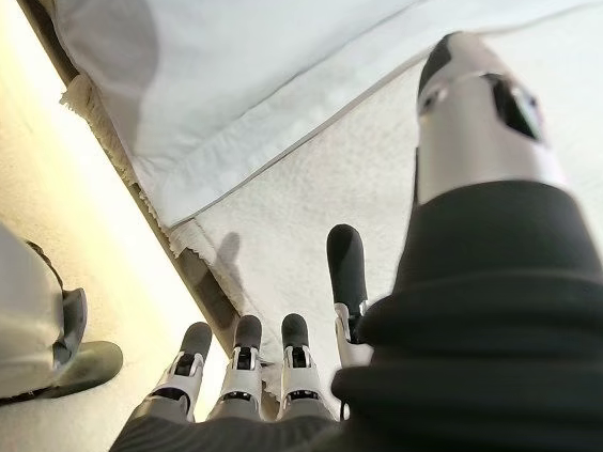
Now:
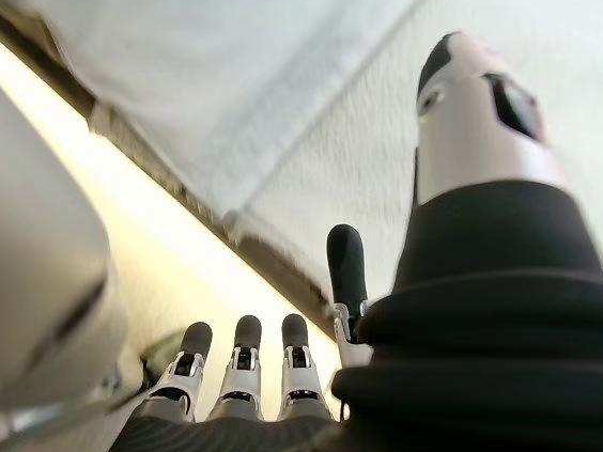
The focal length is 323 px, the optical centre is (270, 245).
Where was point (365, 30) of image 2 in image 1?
[359, 71]
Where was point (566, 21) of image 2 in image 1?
[564, 119]
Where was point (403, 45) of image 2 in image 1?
[394, 97]
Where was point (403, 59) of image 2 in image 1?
[392, 110]
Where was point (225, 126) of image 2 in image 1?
[194, 127]
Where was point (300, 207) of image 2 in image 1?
[253, 235]
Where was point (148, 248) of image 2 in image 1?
[95, 244]
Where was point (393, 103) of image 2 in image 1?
[374, 152]
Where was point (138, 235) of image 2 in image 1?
[89, 228]
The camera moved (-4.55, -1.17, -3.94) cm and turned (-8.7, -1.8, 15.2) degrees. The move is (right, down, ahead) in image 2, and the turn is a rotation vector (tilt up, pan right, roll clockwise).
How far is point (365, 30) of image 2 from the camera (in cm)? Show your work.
In image 1: (359, 71)
Lens distortion: small
With the camera's turn undone = (359, 71) rotated by (8.7, 1.8, -15.2) degrees = (319, -21)
Parallax in y = -21 - 30 = -51 px
Pixels from centre = -21 - 245 = -266 px
Depth = (focal length · move down - pixels from centre · move ahead) / parallax = (323 · (-1.17) - (-266) · (-3.94)) / (-51) = (-377.91 - 1048.04) / (-51) = -1425.95 / (-51) = 28.0 cm
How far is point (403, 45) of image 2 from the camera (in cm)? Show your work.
In image 1: (394, 97)
Lens distortion: small
With the camera's turn undone = (394, 97) rotated by (8.7, 1.8, -15.2) degrees = (363, -2)
Parallax in y = -2 - 45 = -47 px
Pixels from centre = -2 - 245 = -247 px
Depth = (focal length · move down - pixels from centre · move ahead) / parallax = (323 · (-1.17) - (-247) · (-3.94)) / (-47) = (-377.91 - 973.18) / (-47) = -1351.09 / (-47) = 28.7 cm
